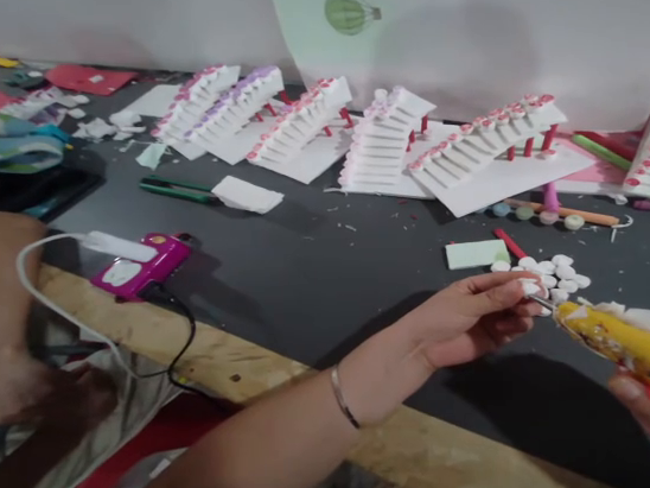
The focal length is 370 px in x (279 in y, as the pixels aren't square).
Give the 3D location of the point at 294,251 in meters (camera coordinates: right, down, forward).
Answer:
(-0.032, 0.011, 0.460)

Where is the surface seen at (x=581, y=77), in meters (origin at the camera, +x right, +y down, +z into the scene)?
(0.292, -0.250, 0.365)

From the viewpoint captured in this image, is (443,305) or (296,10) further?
(296,10)

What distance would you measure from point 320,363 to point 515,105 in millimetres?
429

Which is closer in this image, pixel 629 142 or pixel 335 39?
pixel 629 142

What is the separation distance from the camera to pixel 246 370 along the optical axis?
1.273 ft

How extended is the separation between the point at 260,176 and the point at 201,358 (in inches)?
12.48

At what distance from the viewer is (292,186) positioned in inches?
20.72

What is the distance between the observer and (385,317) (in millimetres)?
374

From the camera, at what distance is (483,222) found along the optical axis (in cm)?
40.4

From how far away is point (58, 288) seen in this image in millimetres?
538

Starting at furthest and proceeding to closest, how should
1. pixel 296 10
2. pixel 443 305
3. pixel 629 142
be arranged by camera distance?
pixel 296 10 → pixel 629 142 → pixel 443 305

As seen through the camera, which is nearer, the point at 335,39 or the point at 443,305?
the point at 443,305

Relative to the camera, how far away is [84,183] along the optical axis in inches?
26.19

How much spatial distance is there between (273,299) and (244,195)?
0.597 feet

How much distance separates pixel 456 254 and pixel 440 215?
0.234 ft

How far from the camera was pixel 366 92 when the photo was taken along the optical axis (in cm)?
54.4

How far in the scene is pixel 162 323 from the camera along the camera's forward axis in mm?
453

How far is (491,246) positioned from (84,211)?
1.906 ft

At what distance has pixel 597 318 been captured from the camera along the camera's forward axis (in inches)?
7.74

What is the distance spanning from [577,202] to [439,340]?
0.922ft

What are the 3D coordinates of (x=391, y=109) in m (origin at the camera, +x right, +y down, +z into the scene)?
(0.089, -0.233, 0.465)

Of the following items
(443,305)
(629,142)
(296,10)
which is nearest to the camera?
(443,305)
